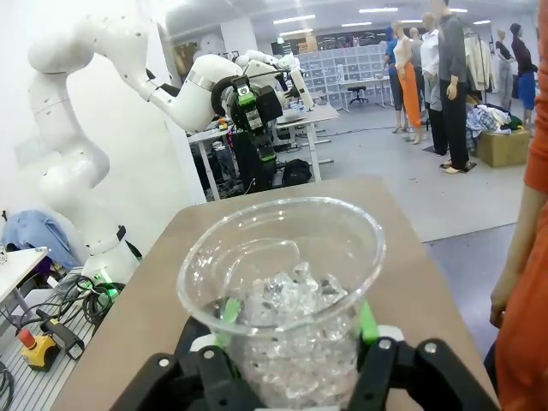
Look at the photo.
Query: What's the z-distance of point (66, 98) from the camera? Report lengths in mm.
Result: The camera is 626 millimetres from point (66, 98).
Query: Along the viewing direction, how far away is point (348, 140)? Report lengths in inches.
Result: I'd estimate 175.1 inches.
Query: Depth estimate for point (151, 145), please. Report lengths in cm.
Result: Approximately 174.1 centimetres.
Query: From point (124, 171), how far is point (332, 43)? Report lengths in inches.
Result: Around 182.9 inches.
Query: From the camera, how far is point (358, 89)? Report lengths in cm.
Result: Looks like 527.5 centimetres.
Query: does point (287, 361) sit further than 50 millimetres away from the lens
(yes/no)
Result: yes
